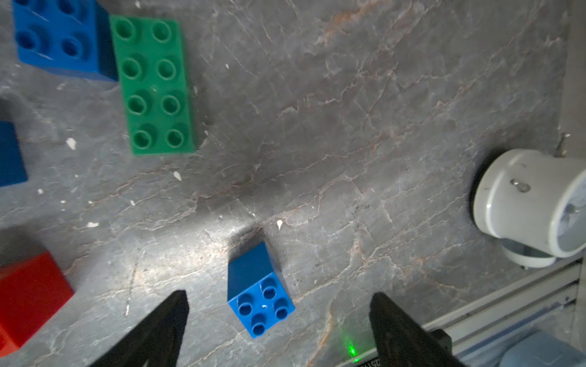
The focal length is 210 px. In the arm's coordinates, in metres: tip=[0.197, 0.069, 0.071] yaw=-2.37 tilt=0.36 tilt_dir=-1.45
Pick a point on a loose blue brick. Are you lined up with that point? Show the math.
Loose blue brick: at (260, 293)
Spot straight below the gripper: (269, 254)
Error right in the image ≈ -0.008 m
Error up in the image ≈ -0.016 m
Image right, in the arm's axes = (cos(yaw), sin(yaw)) = (cos(-2.37), sin(-2.37)) = (-0.717, -0.697)
Image up, in the arm's axes = (-sin(yaw), cos(yaw)) = (0.697, -0.717)
Move = error right × image right + error up × image up = -0.008 × (-0.717, -0.697) + (-0.016) × (0.697, -0.717) = (-0.005, 0.017) m
New position = tip + move = (0.197, 0.069) + (-0.005, 0.017) = (0.192, 0.086) m
Distance to move = √((-0.005)² + 0.017²) = 0.018 m
Lined up (within 0.02 m)? 0.018 < 0.02, so yes
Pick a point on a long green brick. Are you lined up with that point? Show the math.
Long green brick: at (155, 86)
Spot straight below the gripper: (269, 254)
Error right in the image ≈ -0.060 m
Error up in the image ≈ 0.095 m
Image right, in the arm's axes = (cos(yaw), sin(yaw)) = (cos(-2.37), sin(-2.37)) = (-0.717, -0.697)
Image up, in the arm's axes = (-sin(yaw), cos(yaw)) = (0.697, -0.717)
Move = error right × image right + error up × image up = -0.060 × (-0.717, -0.697) + 0.095 × (0.697, -0.717) = (0.109, -0.026) m
New position = tip + move = (0.197, 0.069) + (0.109, -0.026) = (0.306, 0.043) m
Distance to move = √(0.109² + (-0.026)²) = 0.112 m
Lined up (within 0.02 m)? 0.112 ≥ 0.02, so no
